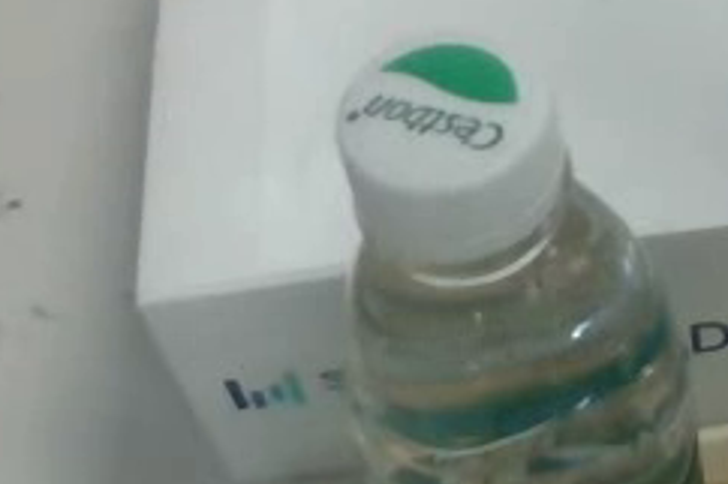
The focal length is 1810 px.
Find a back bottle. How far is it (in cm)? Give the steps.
Position in the image: (506, 368)
Edge pixels: (347, 403), (652, 267)
Size in pixels = √((652 - 347)² + (403 - 267)²) = 334 px
Actual size ≈ 5.6 cm
Depth = focal length · actual size / size in pixels = 1810 · 5.6 / 334 = 30.3 cm
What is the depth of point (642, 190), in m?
0.477
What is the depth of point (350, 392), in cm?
31.1
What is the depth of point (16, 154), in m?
0.538
